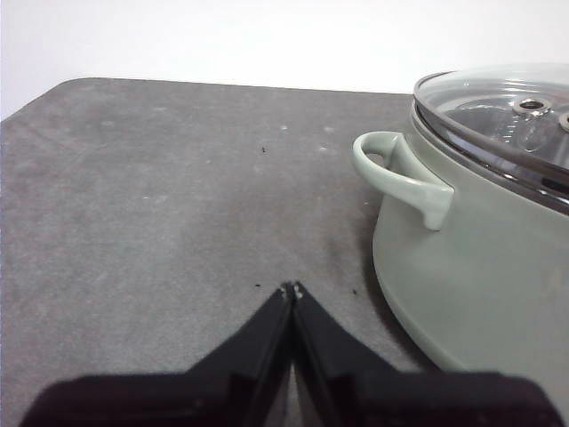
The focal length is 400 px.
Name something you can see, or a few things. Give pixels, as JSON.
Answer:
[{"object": "lid", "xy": [498, 110]}]

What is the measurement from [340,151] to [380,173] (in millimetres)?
321

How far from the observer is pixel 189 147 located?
503 millimetres

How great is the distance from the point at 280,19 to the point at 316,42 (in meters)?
0.072

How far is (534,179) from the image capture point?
16.2cm

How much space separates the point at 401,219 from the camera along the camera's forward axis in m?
0.243

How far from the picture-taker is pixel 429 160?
8.25 inches

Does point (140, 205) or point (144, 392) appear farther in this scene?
point (140, 205)

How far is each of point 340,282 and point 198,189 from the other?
7.38 inches

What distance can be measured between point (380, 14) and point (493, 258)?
24.56 inches

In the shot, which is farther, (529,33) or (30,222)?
(529,33)

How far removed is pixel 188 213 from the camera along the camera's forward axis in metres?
0.380

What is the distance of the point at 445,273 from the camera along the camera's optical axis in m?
0.210

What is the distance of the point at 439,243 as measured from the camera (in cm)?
20.9

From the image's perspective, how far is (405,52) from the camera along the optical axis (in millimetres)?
725

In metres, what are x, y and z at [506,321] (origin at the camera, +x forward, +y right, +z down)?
(0.187, 0.099, 0.050)

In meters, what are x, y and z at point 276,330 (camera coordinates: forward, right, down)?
(0.096, -0.004, 0.028)

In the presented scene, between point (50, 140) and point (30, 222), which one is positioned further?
point (50, 140)
